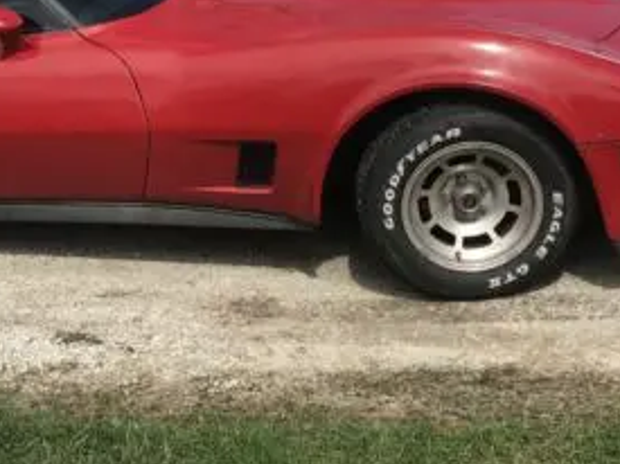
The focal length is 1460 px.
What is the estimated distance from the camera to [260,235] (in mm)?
5417

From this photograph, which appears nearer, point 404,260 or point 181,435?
point 181,435

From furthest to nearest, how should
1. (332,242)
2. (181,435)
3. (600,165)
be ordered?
(332,242) → (600,165) → (181,435)

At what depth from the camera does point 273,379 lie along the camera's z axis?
4.18 meters

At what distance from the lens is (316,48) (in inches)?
180

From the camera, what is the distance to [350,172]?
15.6ft

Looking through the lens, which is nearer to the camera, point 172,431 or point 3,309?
point 172,431

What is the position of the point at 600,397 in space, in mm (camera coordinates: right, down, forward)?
(761, 432, 3959)

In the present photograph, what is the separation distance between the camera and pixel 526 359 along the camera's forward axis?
4.24 meters

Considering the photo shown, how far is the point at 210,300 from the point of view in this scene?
481 cm

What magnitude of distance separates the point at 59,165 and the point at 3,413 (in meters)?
1.14

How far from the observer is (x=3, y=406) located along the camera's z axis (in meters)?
4.03

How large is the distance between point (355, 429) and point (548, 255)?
1.09m

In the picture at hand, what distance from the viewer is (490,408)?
3920 millimetres

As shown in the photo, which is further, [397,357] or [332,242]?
[332,242]

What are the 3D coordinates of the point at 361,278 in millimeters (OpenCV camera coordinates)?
(172, 154, 4960)

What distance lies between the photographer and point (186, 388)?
414 cm

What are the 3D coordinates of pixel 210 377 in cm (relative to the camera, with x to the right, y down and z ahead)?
(-29, 42, 421)

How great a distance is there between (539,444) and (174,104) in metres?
1.67

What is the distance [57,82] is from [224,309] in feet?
3.02

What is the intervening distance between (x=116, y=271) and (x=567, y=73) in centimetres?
173

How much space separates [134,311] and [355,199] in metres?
0.80

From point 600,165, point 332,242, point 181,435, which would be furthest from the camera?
point 332,242
